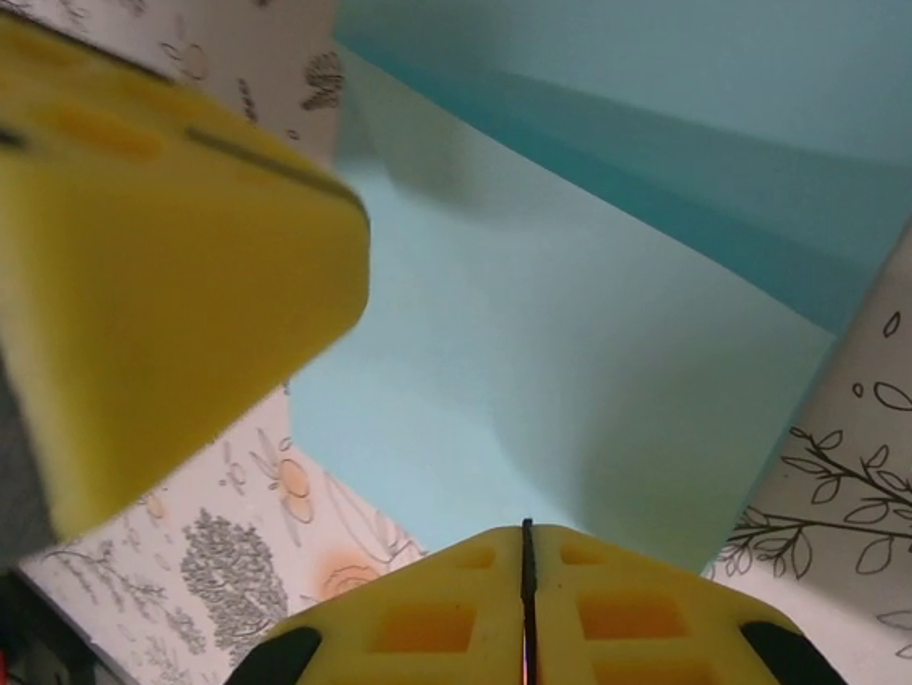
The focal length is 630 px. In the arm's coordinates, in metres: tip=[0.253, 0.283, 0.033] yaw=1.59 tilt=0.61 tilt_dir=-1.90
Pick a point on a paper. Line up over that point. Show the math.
Paper: at (613, 363)
Where the gripper would land: (590, 493)
Gap right in the picture ≈ 0.003 m
Gap up in the picture ≈ 0.025 m
Picture right, in the arm's axes = (cos(yaw), sin(yaw)) = (cos(1.59), sin(1.59)) = (-0.019, 1.000)
Picture up, in the arm's axes = (-sin(yaw), cos(yaw)) = (-1.000, -0.019)
Move = gap right × picture right + gap up × picture up = 0.003 × (-0.019, 1.000) + 0.025 × (-1.000, -0.019) = (-0.025, 0.003) m
Target = tip + move = (0.253, 0.283) + (-0.025, 0.003) = (0.228, 0.286) m
Distance to move = √((-0.025)² + 0.003²) = 0.025 m
Already lined up (within 0.02 m)? 0.025 ≥ 0.02, so no
